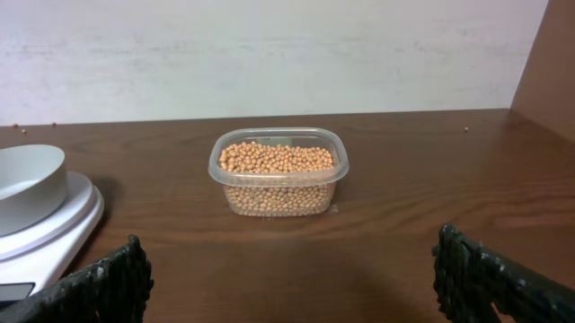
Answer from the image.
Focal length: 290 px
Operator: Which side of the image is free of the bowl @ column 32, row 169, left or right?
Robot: right
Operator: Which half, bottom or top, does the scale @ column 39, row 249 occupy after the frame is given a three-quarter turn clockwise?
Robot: bottom
